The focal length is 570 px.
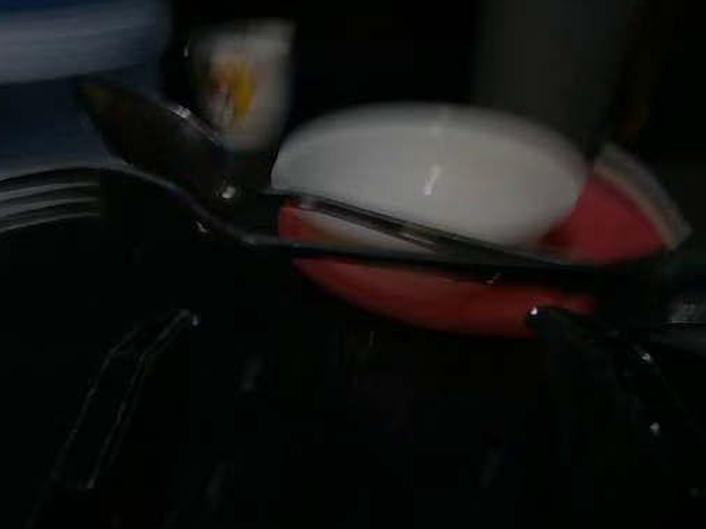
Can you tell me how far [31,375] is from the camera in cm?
23.4

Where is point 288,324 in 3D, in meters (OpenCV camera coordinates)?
(-0.031, 0.029, 0.273)

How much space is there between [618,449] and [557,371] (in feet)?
0.066

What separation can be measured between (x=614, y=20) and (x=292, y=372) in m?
0.338

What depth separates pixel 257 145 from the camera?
47.0 cm

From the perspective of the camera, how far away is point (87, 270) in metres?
0.297

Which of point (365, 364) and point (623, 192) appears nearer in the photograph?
point (365, 364)

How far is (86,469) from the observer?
2.58 inches

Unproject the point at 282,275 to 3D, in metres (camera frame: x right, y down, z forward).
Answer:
(-0.038, 0.006, 0.305)

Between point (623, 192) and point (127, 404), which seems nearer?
point (127, 404)

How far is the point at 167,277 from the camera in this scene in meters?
0.298

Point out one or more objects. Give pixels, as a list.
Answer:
- spoon (162, 141)
- bowl (437, 171)

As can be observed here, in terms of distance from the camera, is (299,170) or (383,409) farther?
(299,170)

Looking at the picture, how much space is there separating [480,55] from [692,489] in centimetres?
42.4

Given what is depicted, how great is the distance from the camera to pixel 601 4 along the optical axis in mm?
390

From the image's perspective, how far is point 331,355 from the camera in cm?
25.8

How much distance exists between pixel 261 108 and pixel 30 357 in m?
0.274

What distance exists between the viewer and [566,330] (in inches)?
3.82
